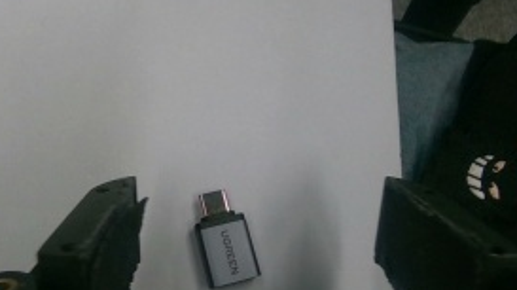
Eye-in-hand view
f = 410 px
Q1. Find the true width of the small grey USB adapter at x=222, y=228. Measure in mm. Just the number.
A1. 14

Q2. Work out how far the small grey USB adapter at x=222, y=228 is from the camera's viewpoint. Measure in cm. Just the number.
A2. 11.5

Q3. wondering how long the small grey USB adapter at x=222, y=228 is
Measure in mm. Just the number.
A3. 26

